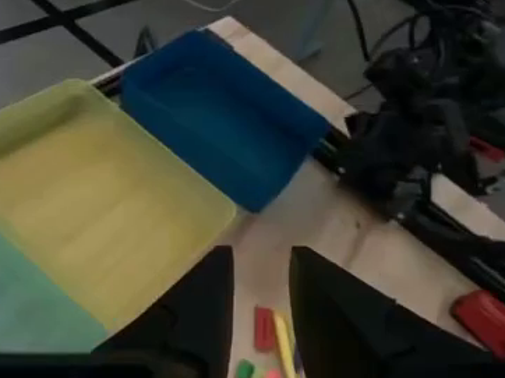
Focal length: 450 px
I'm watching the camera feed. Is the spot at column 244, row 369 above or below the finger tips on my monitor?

Below.

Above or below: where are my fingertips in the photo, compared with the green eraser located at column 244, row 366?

Above.

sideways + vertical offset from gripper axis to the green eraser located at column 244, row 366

0.6 centimeters right / 26.5 centimeters down.

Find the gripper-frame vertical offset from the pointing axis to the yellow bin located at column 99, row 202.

13.0 centimeters down.

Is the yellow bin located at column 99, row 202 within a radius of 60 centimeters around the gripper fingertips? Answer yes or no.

Yes.

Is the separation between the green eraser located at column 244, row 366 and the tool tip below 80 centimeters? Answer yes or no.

Yes.

